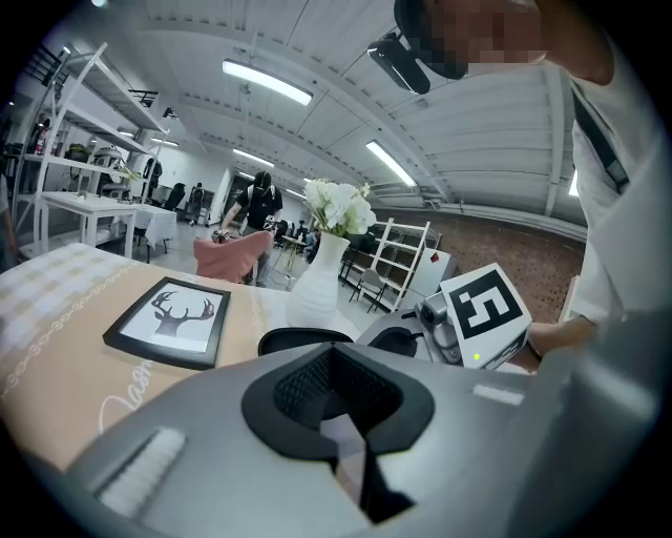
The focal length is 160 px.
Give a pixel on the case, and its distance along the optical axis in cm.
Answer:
[305,339], 24.8 cm

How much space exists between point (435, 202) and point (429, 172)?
2.928 ft

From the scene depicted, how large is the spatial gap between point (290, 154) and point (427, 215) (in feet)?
13.667

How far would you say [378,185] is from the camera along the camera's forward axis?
4046 mm

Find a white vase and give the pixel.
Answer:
(316, 288)

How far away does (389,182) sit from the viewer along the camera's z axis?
3782 mm

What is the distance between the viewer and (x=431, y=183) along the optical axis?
9.569ft

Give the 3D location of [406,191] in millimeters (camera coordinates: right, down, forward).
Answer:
(1817, -1812, 3431)

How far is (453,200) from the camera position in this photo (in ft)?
9.651

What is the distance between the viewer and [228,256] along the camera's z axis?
4.382 feet

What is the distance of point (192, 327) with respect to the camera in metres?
0.187

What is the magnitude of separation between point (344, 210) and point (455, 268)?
11.990 feet

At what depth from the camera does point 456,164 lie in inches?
78.75

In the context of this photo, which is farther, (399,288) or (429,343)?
(399,288)

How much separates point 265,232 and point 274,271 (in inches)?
77.89

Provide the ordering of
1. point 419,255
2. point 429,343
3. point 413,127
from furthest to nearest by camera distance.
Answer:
1. point 419,255
2. point 413,127
3. point 429,343

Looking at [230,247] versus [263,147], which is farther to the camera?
[263,147]

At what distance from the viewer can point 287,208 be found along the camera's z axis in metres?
5.099

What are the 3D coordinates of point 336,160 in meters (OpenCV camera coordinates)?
(0.113, -2.687, 3.569)
